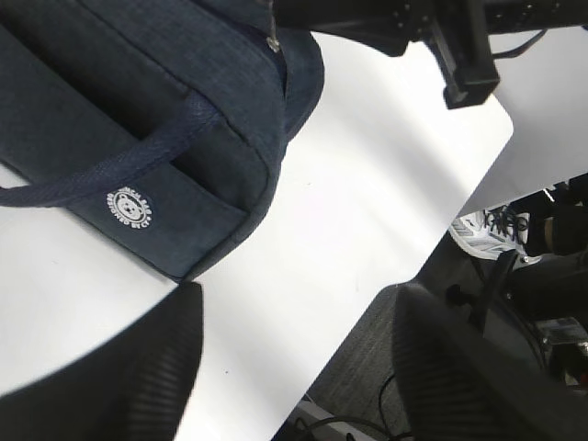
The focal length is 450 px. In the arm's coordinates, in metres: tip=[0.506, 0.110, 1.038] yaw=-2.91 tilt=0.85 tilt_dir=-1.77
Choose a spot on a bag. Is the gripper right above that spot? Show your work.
Bag: at (164, 101)
Going straight down, the gripper lands at: (146, 365)
Error right in the picture ≈ -0.033 m, after correcting for the viewing angle (in raw pixels, the point is right of the landing spot)
Error up in the picture ≈ 0.115 m
Picture right, in the arm's axes = (cos(yaw), sin(yaw)) = (cos(-2.91), sin(-2.91)) = (-0.973, -0.230)
Picture up, in the arm's axes = (-sin(yaw), cos(yaw)) = (0.230, -0.973)
Move = error right * picture right + error up * picture up = -0.033 * (-0.973, -0.230) + 0.115 * (0.230, -0.973) = (0.059, -0.104) m
Goal = tip + move = (0.506, 0.110) + (0.059, -0.104) = (0.565, 0.006) m
Distance to move = sqrt(0.059^2 + (-0.104)^2) = 0.120 m
Lined up (within 0.02 m)? 0.120 >= 0.02, so no
